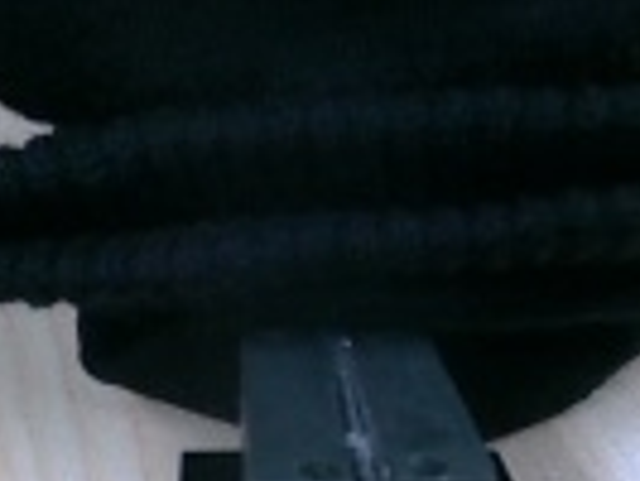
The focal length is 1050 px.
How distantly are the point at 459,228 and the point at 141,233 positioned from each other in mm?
25

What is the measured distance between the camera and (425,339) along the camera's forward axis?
90mm

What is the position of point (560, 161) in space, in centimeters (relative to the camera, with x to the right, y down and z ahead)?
(1.8, -0.6, 8.0)

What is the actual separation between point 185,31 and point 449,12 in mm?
22

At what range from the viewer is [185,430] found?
117 mm

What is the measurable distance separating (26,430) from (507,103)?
0.226 ft

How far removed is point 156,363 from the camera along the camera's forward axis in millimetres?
97

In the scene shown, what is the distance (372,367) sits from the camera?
0.281 ft

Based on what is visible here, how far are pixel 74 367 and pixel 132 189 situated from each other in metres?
0.047

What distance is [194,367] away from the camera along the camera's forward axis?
9.6 cm

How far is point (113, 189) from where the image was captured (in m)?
0.082

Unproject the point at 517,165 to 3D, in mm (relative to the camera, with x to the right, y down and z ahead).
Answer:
(14, -5, 80)

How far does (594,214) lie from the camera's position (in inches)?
3.16

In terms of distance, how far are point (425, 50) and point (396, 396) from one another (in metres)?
0.026

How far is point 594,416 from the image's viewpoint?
0.385 ft

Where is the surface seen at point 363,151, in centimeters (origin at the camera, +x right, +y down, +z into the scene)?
(0.3, -0.7, 8.1)

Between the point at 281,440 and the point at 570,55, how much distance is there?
1.41 inches

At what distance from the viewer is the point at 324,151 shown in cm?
8.5
